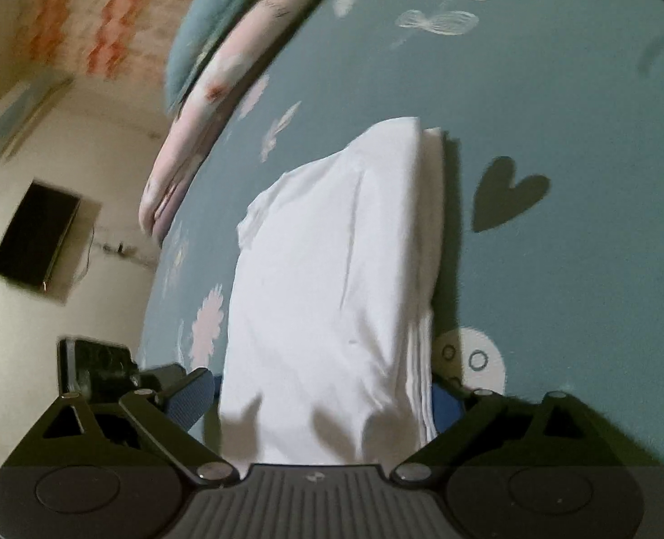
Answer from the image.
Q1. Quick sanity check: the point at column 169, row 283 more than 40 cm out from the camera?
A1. yes

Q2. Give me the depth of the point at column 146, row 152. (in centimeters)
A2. 244.3

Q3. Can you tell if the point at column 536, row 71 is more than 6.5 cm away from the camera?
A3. yes

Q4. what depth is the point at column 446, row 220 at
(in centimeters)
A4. 16.2

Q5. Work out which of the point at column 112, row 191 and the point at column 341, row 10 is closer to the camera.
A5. point at column 341, row 10

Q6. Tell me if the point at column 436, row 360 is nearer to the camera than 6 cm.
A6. no

